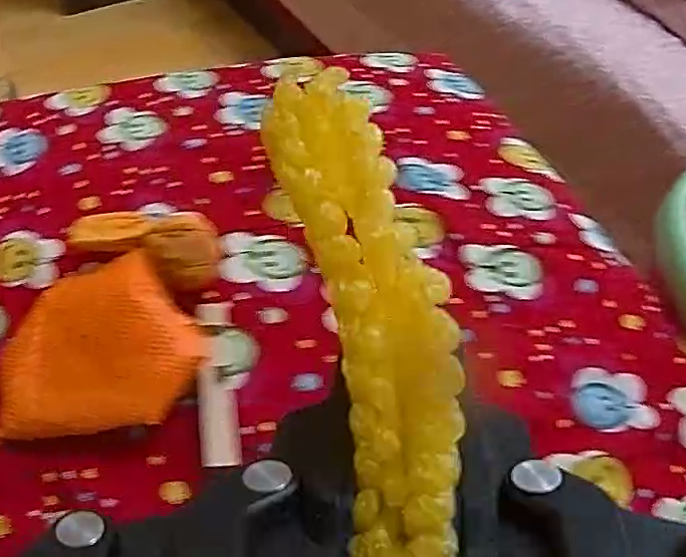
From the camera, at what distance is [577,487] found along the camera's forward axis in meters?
0.077

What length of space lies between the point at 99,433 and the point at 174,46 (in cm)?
137.4

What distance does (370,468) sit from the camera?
0.249 feet

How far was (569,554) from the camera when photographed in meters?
0.065

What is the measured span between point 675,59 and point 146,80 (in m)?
0.705

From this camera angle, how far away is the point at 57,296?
0.766ft

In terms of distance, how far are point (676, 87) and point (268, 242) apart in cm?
63.8

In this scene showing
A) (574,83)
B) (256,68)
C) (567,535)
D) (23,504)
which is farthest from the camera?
(574,83)

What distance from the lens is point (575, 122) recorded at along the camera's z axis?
0.761 m

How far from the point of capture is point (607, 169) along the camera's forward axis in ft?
2.442

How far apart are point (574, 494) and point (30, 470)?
209mm

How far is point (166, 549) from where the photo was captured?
0.074 meters

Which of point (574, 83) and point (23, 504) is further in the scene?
point (574, 83)

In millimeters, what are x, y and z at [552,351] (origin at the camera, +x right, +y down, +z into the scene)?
(94, 35, 268)

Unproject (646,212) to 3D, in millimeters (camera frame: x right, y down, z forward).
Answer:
(384, -78, 715)

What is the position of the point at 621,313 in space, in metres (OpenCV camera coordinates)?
(0.136, 0.020, 0.283)

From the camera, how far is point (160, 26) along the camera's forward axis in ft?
4.818

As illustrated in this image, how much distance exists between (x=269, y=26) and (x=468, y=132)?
1.178 meters

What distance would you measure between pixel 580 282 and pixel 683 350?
2.52 inches

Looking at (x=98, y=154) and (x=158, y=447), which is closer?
(x=158, y=447)

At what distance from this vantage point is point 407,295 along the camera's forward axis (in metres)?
0.083

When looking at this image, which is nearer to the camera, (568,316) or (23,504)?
(23,504)

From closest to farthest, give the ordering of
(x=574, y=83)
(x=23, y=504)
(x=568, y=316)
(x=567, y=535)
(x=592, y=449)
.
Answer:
(x=567, y=535)
(x=23, y=504)
(x=592, y=449)
(x=568, y=316)
(x=574, y=83)
